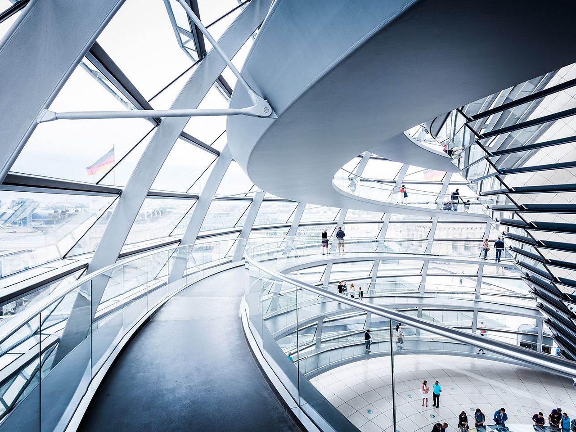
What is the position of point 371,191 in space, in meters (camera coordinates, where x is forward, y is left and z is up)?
(16.35, -4.26, 1.26)

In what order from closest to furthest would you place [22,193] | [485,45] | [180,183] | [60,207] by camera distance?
1. [485,45]
2. [22,193]
3. [60,207]
4. [180,183]

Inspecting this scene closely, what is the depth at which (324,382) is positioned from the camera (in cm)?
1427

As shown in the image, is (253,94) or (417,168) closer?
(253,94)

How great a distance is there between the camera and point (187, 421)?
3026 mm

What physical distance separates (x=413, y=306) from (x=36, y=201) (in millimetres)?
20878

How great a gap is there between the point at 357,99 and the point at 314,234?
1983cm

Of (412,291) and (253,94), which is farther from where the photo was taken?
(412,291)

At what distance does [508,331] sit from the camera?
69.2 ft

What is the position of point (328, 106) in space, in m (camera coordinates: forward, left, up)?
(3.75, -0.47, 1.26)

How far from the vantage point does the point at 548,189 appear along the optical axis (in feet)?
20.0

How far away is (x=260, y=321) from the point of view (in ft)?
15.3

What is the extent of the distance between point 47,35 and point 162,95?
4.05 m

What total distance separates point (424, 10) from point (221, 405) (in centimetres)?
376

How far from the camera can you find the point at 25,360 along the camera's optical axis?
2.32 m

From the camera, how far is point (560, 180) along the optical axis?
7.47 metres

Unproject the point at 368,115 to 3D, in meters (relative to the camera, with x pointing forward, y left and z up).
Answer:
(4.04, -1.01, 1.26)

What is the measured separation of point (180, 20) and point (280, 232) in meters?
15.8

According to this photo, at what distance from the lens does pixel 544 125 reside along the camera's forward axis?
6.42 m

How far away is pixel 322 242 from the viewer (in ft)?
57.3

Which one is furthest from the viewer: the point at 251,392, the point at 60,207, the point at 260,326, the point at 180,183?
the point at 180,183

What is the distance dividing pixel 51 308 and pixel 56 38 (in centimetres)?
388
